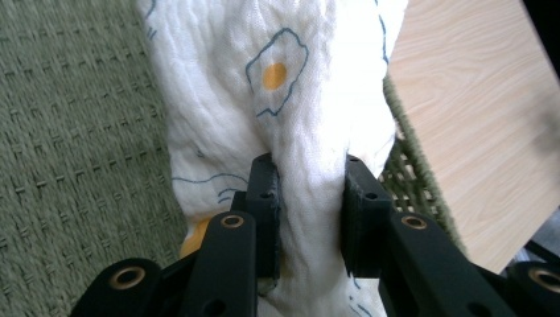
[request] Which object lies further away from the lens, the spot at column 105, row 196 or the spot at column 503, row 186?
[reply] the spot at column 503, row 186
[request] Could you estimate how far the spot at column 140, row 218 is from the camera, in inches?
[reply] 7.9 inches
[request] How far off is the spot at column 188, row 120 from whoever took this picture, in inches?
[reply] 4.2 inches
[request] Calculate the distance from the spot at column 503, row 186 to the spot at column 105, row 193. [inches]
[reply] 18.5 inches
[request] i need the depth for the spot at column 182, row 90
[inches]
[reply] 4.1 inches
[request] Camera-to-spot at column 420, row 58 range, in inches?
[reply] 14.7 inches
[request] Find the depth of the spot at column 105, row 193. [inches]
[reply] 7.6 inches
